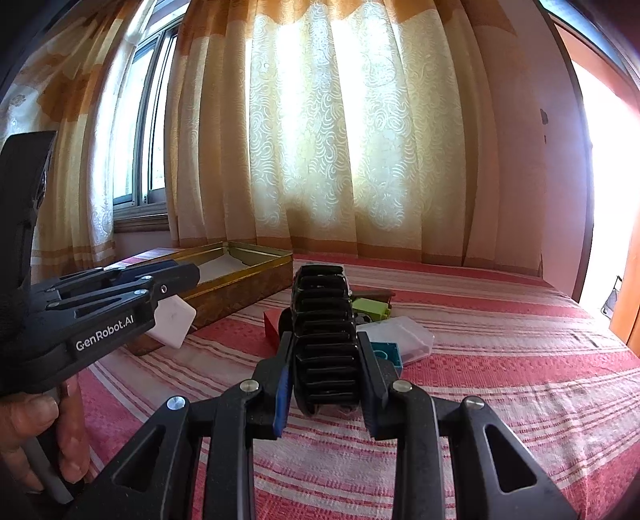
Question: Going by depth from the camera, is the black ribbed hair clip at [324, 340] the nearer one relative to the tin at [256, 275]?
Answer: Yes

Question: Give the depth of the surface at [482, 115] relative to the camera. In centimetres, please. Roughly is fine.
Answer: 37

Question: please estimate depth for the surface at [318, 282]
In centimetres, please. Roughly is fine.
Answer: 12

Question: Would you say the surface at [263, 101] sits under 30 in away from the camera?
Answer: Yes

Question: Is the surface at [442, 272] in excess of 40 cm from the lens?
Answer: Yes

